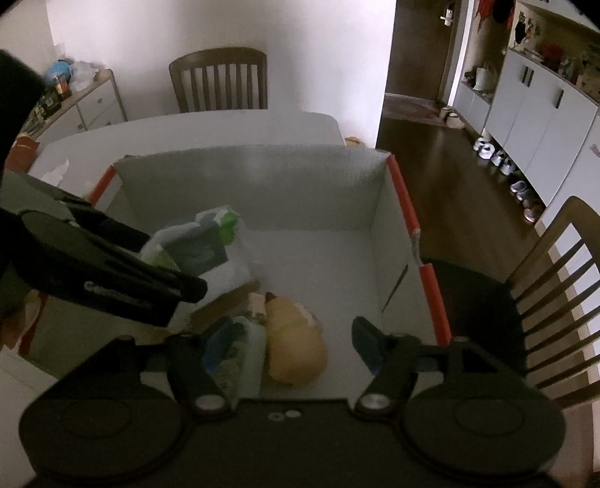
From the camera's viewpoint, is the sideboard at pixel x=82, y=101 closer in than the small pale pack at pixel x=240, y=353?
no
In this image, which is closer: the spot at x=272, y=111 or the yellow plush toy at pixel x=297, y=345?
yellow plush toy at pixel x=297, y=345
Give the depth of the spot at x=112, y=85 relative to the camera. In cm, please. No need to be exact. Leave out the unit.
94
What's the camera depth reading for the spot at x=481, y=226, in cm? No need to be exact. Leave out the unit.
138
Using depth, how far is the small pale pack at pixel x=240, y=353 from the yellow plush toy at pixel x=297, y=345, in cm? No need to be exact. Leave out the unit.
4
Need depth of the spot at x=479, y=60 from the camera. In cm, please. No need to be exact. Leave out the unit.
175
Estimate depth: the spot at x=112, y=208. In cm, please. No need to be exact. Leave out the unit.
24
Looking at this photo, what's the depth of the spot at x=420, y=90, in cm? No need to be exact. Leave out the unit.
235
